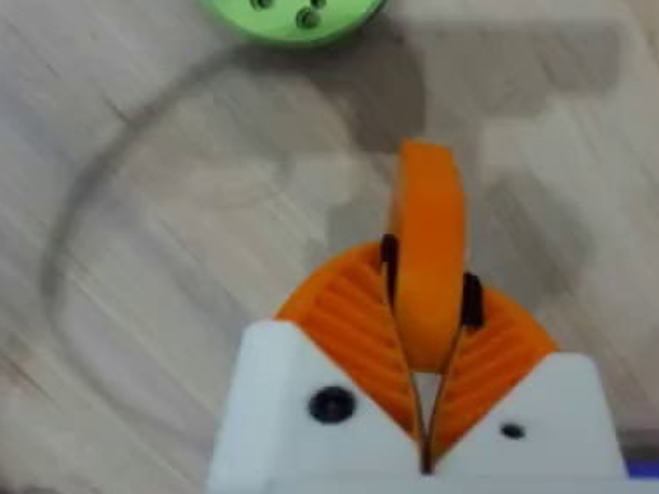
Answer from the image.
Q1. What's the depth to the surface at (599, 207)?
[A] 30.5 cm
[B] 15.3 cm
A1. [A] 30.5 cm

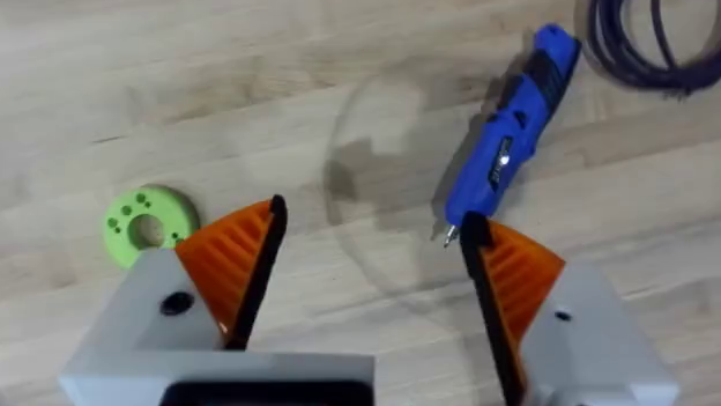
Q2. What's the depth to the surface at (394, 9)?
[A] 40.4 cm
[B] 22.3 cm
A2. [A] 40.4 cm

